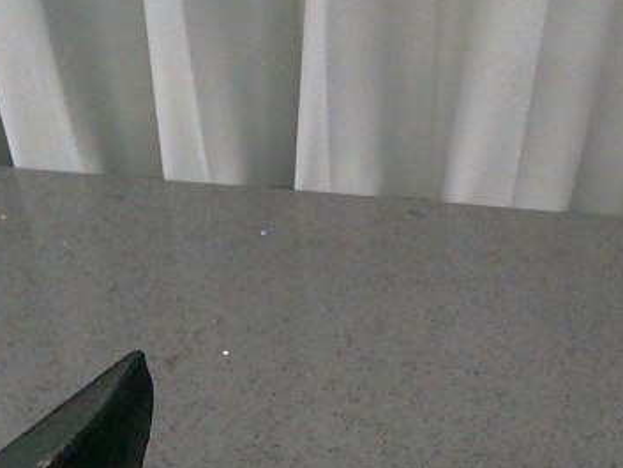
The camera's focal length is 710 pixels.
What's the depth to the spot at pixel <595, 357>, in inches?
19.3 inches or so.

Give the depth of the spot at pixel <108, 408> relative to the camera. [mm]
That's 87 millimeters.

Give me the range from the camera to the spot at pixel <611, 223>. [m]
Roughly 0.650 meters from the viewpoint.

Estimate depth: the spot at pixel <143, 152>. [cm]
75.1 centimeters or so.

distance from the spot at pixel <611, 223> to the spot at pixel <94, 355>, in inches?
About 18.5 inches apart.

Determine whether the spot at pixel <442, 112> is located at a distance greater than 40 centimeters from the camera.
Yes.

